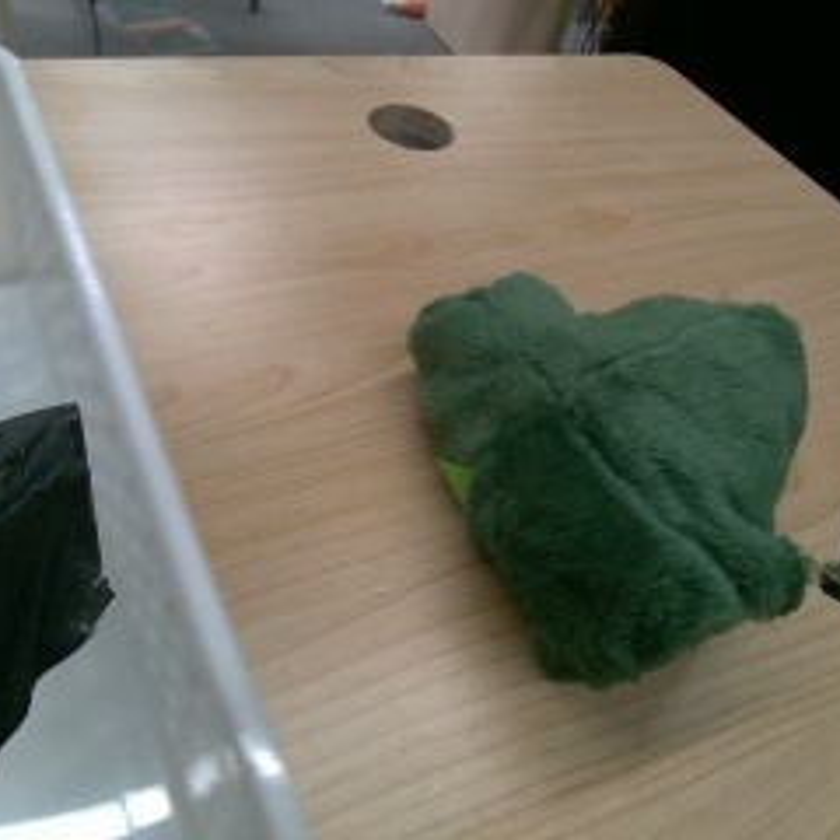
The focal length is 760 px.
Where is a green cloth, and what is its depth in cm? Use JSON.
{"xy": [617, 418], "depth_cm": 21.0}
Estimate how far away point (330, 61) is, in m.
0.460
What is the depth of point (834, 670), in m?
0.244
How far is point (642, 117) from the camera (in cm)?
49.7
